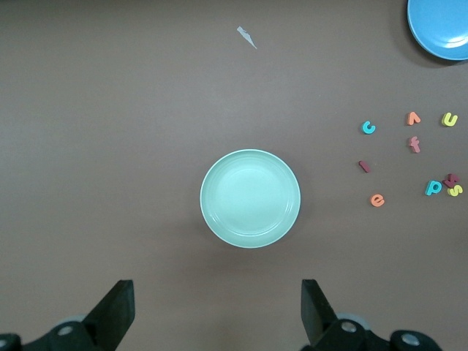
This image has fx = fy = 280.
is the plate at pixel 249,193 left of the jaws No
how far forward along the gripper's pointing direction is the plate at pixel 249,193 relative to the finger tips 41.3 centimeters
